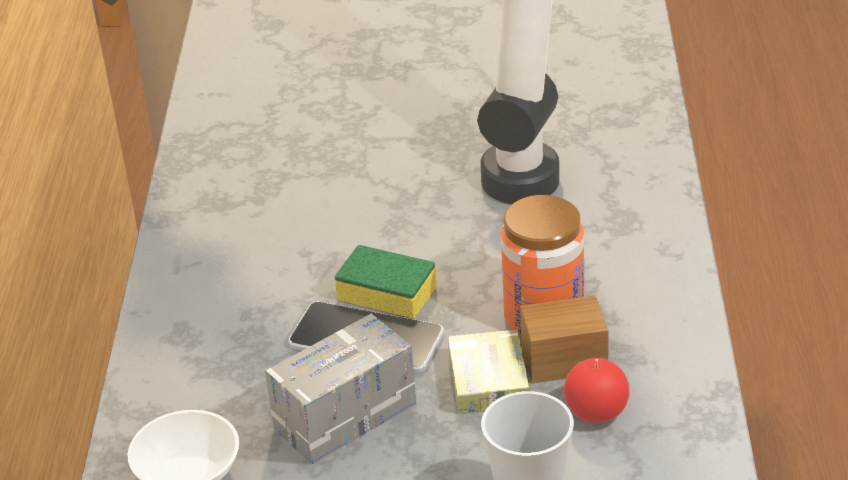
* **the sponge at pixel [386, 281] to pixel [449, 368] straight line:** 0.13 m
* **closer one (pixel [63, 36], the block at pixel [562, 336]):** the block at pixel [562, 336]
* **the sponge at pixel [386, 281] observed depth:** 1.83 m
* **the box at pixel [341, 387] depth:** 1.65 m
* **pixel [505, 451] depth:** 1.53 m
* **closest between pixel [374, 155] and pixel [449, 368]:** pixel [449, 368]
* **depth at pixel [273, 386]:** 1.67 m
* **pixel [502, 363] camera depth:** 1.73 m
